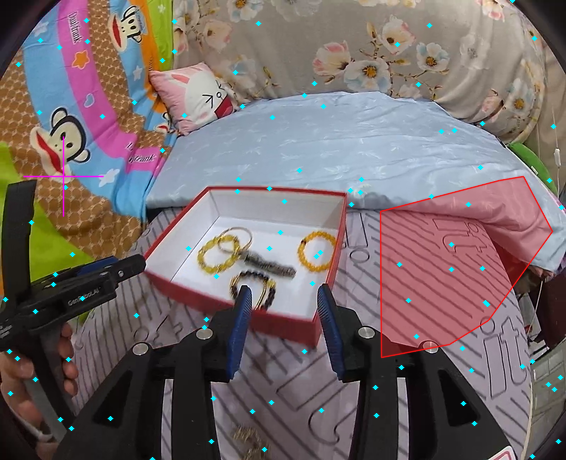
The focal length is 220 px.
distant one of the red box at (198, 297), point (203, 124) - point (203, 124)
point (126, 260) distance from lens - 163mm
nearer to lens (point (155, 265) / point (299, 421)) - point (299, 421)
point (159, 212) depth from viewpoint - 450mm
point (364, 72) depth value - 735mm
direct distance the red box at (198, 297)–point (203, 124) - 840mm
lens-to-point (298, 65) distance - 772mm
